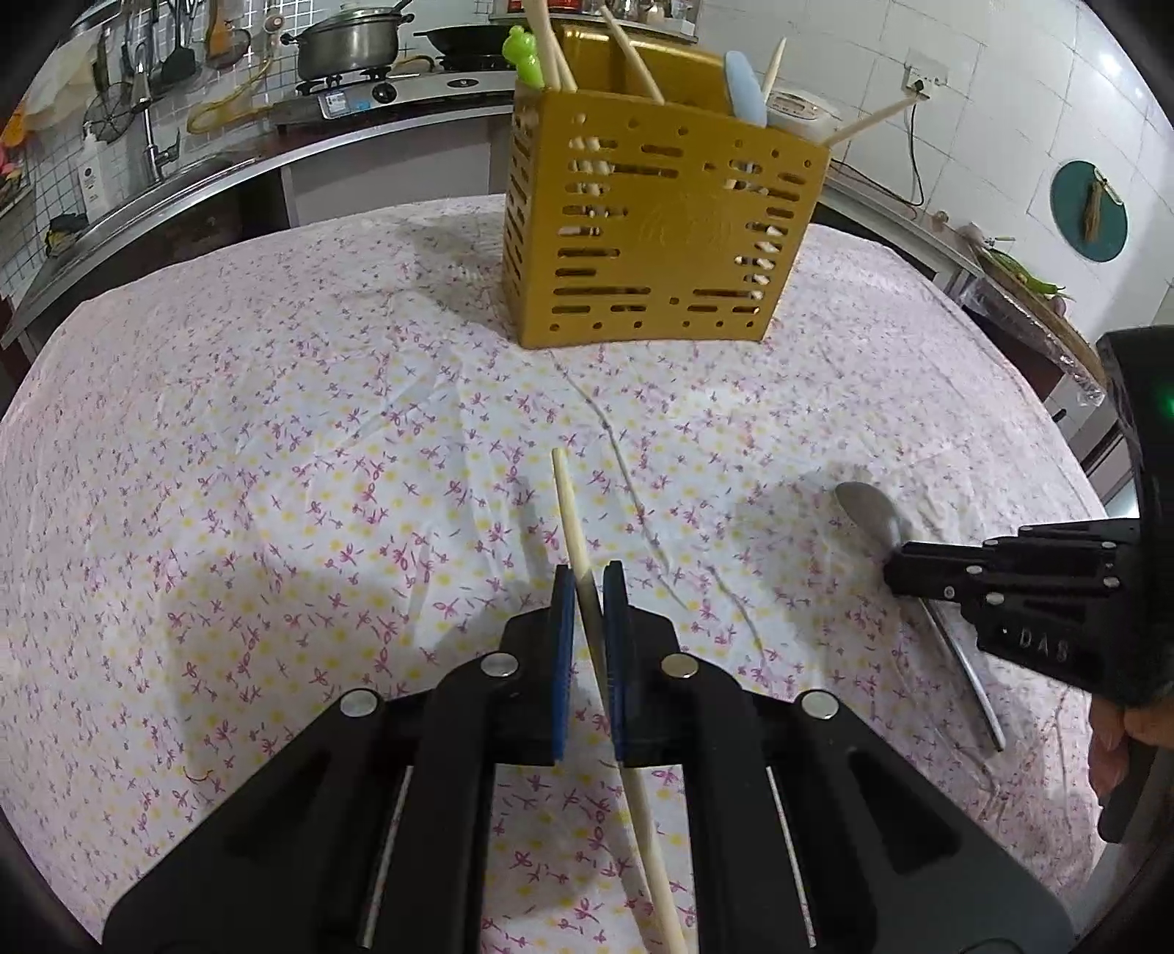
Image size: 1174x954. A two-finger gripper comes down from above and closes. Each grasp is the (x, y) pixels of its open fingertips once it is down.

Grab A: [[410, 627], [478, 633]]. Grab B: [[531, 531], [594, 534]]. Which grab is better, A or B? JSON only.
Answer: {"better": "B", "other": "misses"}

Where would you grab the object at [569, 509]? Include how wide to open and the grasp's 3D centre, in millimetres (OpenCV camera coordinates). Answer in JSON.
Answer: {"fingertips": [[522, 509], [600, 509]], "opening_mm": 28, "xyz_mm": [-8, 14, 159]}

